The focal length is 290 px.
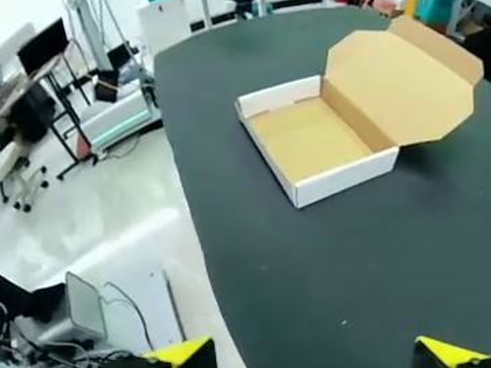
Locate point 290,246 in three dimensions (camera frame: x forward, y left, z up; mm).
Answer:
(301, -48, -68)

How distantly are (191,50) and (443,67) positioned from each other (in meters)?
0.614

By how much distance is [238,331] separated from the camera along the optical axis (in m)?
0.255

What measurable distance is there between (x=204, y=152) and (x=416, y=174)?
0.301 m

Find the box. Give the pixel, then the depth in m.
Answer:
[319,141], 0.393 m

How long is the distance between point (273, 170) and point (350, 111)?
0.479 feet

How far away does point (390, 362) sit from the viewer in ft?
0.661

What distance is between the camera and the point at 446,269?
0.798 ft

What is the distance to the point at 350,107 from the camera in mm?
389

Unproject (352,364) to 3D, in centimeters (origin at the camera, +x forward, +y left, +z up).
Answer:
(21.0, -9.2, -16.4)

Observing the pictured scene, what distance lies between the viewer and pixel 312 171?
0.360 metres

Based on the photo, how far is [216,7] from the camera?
10.146ft

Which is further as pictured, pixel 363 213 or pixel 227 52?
pixel 227 52

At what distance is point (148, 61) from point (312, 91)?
2.757 meters

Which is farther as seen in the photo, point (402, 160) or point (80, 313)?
point (80, 313)

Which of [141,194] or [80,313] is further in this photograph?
[141,194]

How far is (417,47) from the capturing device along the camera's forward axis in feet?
1.106

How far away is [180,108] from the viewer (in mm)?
523
